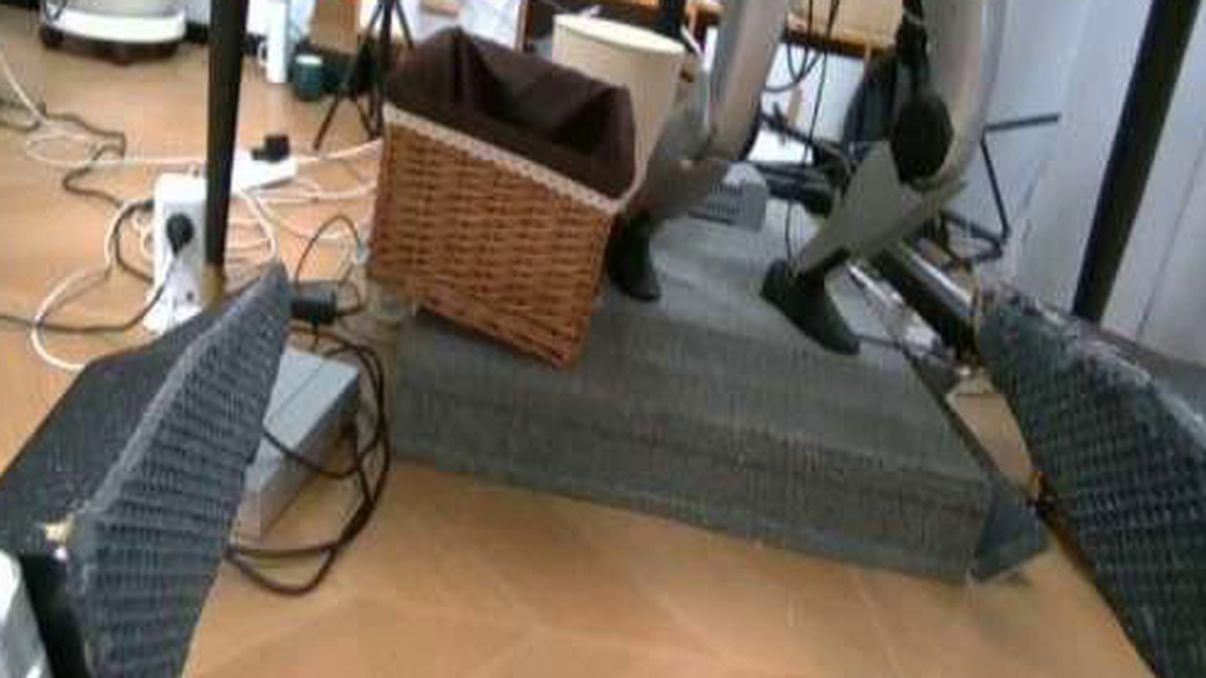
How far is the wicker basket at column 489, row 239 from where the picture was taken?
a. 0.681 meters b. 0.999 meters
b.
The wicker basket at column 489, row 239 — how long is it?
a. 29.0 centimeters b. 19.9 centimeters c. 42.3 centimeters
a.
